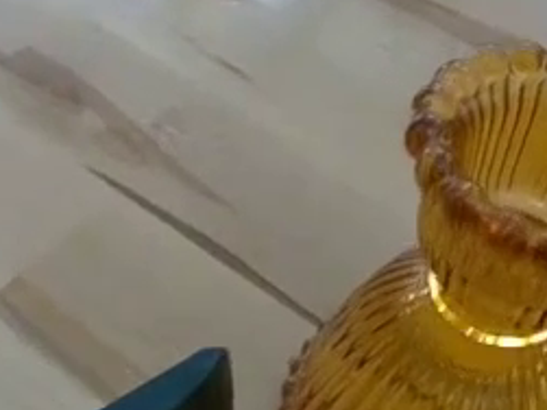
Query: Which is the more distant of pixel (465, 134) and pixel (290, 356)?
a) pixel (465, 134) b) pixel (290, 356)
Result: b) pixel (290, 356)
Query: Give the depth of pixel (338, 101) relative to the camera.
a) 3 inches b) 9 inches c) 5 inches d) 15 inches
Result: b) 9 inches
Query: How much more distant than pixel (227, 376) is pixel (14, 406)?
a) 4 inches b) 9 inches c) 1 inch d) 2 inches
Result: d) 2 inches
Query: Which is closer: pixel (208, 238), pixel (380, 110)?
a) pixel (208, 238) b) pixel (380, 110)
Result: a) pixel (208, 238)
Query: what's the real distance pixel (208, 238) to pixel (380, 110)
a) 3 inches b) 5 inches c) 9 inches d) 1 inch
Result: a) 3 inches
